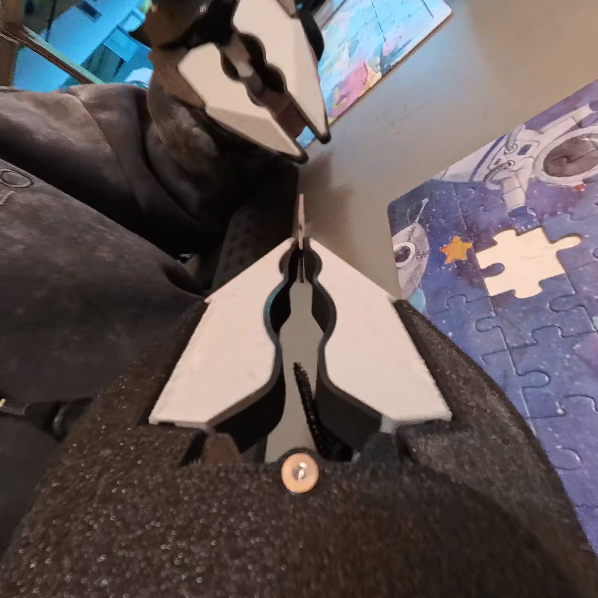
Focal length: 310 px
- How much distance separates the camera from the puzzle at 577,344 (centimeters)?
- 12.2 centimeters
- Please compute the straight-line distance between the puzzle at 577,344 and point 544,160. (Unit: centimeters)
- 9.7 centimeters
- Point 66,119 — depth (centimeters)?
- 33.1 centimeters
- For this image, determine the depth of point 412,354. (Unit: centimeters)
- 7.9 centimeters
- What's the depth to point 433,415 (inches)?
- 2.6 inches
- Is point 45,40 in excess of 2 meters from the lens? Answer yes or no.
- yes
